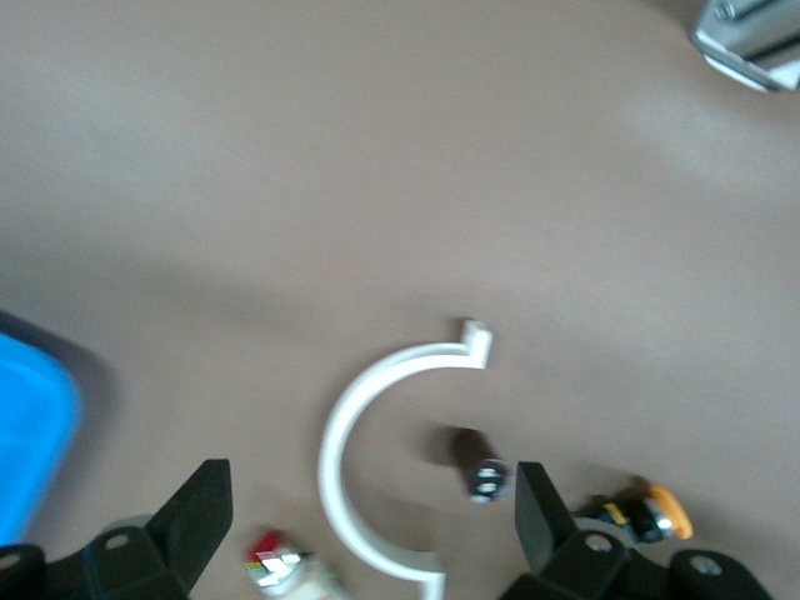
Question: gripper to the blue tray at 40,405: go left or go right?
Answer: left

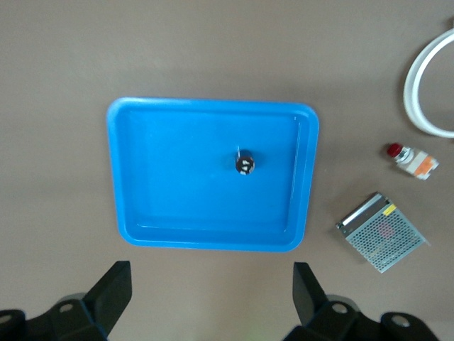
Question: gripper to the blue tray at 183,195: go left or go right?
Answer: left

